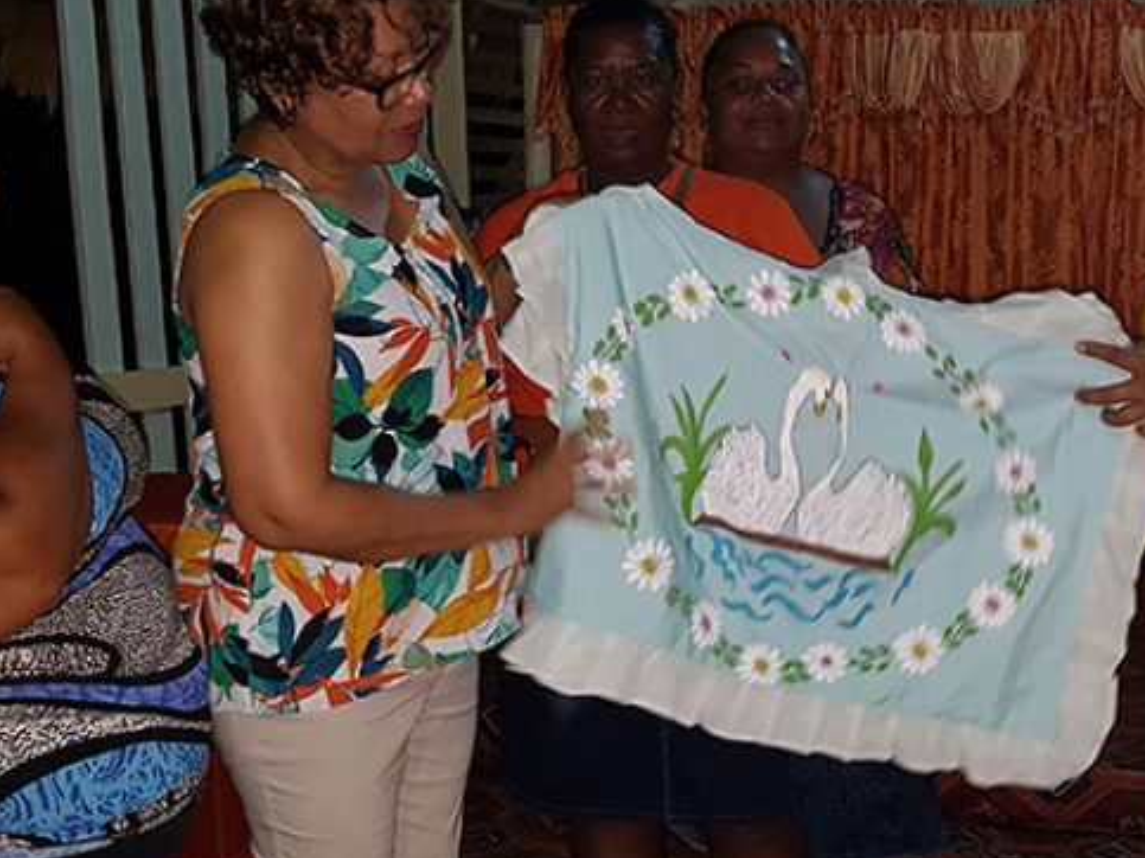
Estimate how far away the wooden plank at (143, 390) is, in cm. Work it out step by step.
Endpoints: (110, 392), (188, 386)
Physical size: about 19.0 cm
Apparent size = sqrt((188 - 110)^2 + (392 - 386)^2) = 78 px
Focal length: about 1400 px
Distance from the camera = focal length * physical size / apparent size = 1400 * 19.0 / 78 = 341.0 cm
